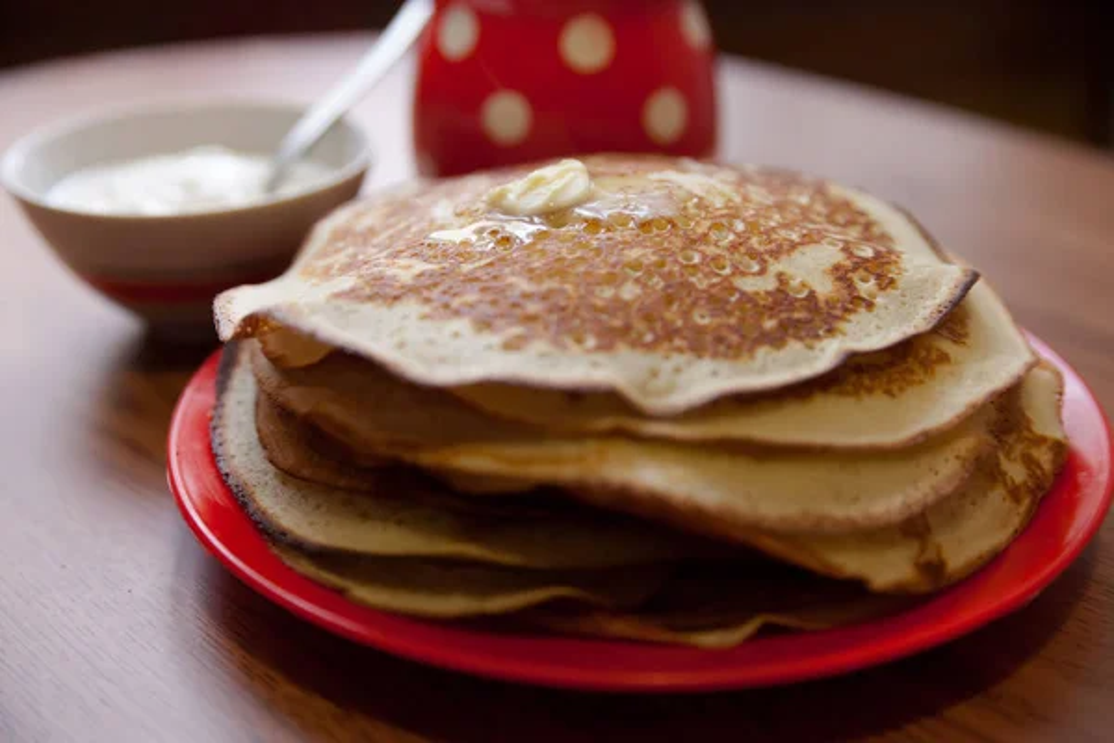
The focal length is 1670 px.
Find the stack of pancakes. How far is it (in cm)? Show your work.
Location: (630, 402)
Opposite edges: (221, 394), (1053, 417)
Size in pixels = √((1053 − 221)² + (417 − 394)²) = 832 px
Physical size ≈ 19.0 cm
Depth = focal length × physical size ÷ size in pixels = 1670 × 19.0 ÷ 832 = 38.1 cm
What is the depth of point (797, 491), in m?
0.36
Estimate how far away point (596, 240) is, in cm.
41.3
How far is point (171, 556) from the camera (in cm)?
42.9
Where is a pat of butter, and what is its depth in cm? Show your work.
Location: (544, 190)
Opposite edges: (491, 205), (591, 179)
Size in pixels = √((591 − 491)² + (205 − 179)²) = 103 px
Physical size ≈ 2.7 cm
Depth = focal length × physical size ÷ size in pixels = 1670 × 2.7 ÷ 103 = 43.8 cm
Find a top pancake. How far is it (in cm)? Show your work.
Location: (611, 283)
Opposite edges: (221, 299), (973, 277)
Size in pixels = √((973 − 221)² + (299 − 277)²) = 752 px
Physical size ≈ 18.1 cm
Depth = focal length × physical size ÷ size in pixels = 1670 × 18.1 ÷ 752 = 40.2 cm
